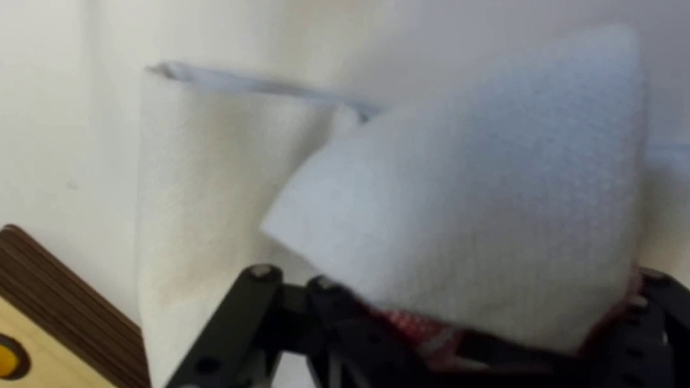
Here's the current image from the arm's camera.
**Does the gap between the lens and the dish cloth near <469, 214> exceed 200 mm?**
no

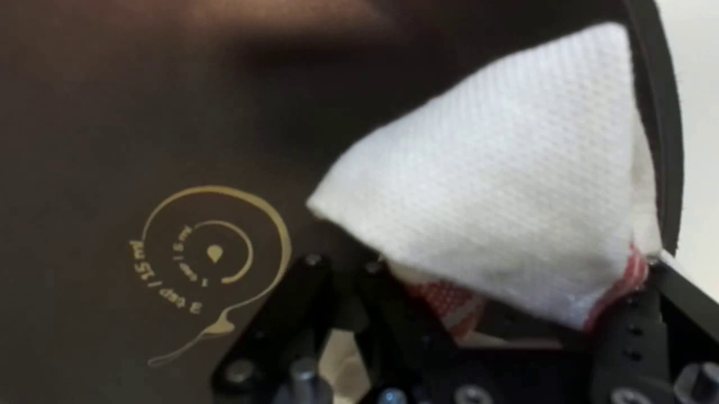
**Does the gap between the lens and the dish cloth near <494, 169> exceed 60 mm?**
yes

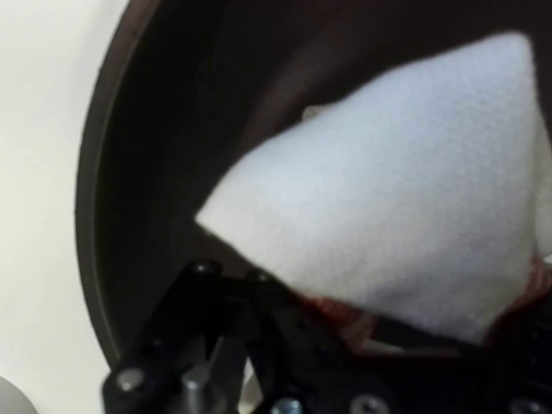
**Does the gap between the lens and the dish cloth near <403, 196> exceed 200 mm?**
no

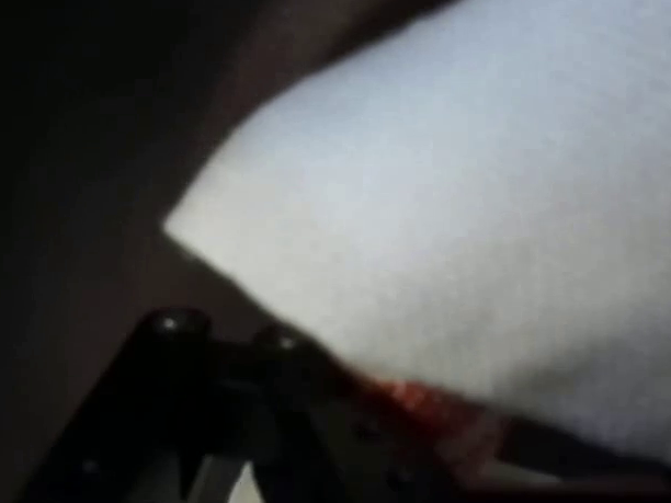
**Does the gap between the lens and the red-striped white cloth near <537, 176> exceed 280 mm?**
no

